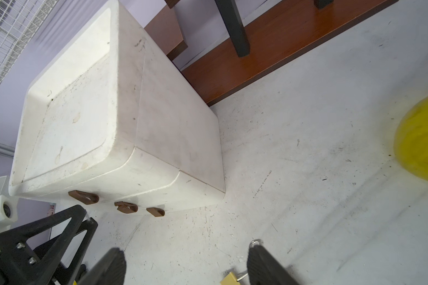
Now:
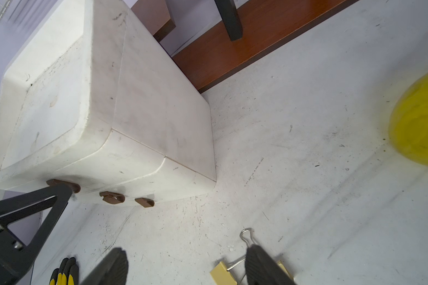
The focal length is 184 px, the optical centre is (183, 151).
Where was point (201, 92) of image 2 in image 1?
[210, 106]
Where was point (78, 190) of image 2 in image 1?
[96, 200]
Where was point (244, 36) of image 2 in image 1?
[251, 53]
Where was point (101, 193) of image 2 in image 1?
[116, 203]
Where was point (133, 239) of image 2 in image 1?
[143, 248]
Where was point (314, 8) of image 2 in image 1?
[319, 28]
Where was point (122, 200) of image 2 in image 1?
[135, 210]
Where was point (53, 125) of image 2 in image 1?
[77, 141]
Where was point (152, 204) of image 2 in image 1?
[162, 214]
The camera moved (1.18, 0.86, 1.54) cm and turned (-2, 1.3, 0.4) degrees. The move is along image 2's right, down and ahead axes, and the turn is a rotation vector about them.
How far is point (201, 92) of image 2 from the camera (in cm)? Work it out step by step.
In image 1: (210, 106)
Lens distortion: small
With the camera's turn undone = (210, 106) rotated by (2, -1.3, -0.4) degrees = (206, 99)
Shift in y = 99 − 92 = 7 px, too small to triangulate
Depth ≈ 43.0 cm
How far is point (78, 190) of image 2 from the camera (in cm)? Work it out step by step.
In image 1: (96, 200)
Lens distortion: small
With the camera's turn undone = (96, 200) rotated by (2, -1.3, -0.4) degrees = (92, 194)
Shift in x = 92 − 78 = 14 px
Pixels from centre = 92 − 183 = -91 px
Depth = (focal length × move right − pixels from centre × move ahead) / shift = (184 × 1.18 − (-91) × 1.54) / 14 = (217.12 − (-140.14)) / 14 = 357.26 / 14 = 25.5 cm
